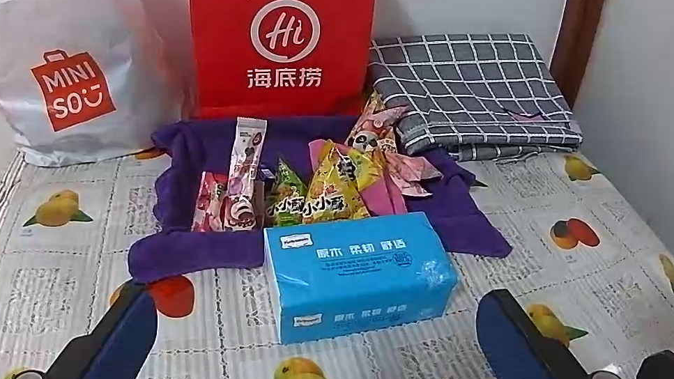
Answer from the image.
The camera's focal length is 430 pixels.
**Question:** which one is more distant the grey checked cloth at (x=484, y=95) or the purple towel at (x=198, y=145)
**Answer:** the grey checked cloth

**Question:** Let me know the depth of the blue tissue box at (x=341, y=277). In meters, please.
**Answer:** 0.33 m

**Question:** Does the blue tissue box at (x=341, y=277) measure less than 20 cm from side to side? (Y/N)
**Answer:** Y

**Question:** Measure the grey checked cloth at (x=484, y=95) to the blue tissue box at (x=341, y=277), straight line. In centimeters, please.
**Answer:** 43 cm

